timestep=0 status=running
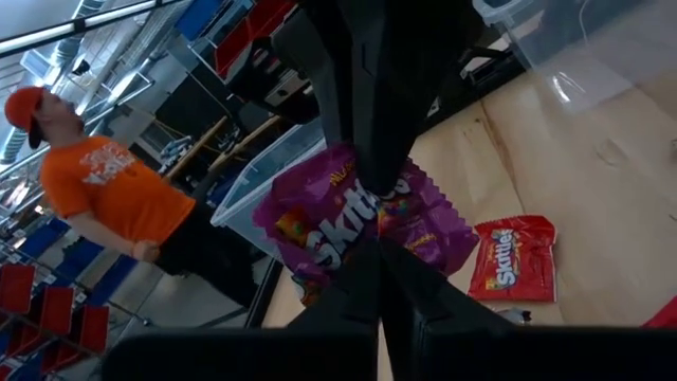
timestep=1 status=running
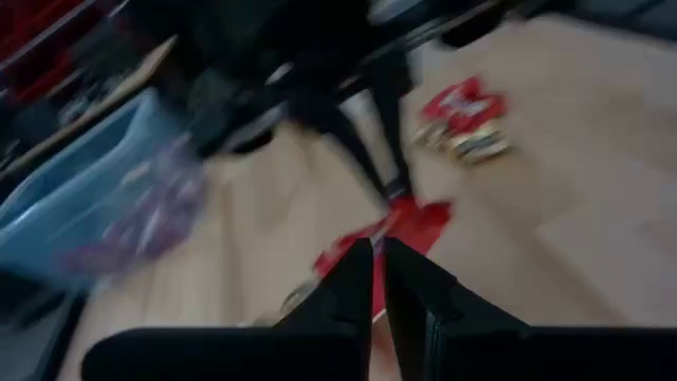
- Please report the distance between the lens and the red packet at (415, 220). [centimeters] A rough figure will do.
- 18 centimeters
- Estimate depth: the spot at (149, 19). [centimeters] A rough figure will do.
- 286 centimeters
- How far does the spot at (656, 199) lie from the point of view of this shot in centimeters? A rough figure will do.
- 22 centimeters
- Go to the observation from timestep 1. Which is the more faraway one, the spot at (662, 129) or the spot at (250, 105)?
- the spot at (662, 129)
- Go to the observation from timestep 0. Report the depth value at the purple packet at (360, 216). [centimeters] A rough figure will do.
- 11 centimeters
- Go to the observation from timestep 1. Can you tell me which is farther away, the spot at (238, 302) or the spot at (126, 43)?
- the spot at (126, 43)
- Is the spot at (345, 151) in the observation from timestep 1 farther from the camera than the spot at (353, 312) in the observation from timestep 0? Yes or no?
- yes
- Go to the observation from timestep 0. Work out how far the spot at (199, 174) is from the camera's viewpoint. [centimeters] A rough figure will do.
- 367 centimeters
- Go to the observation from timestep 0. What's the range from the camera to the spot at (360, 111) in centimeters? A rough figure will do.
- 11 centimeters
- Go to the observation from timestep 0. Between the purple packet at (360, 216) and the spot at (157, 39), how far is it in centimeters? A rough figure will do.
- 532 centimeters
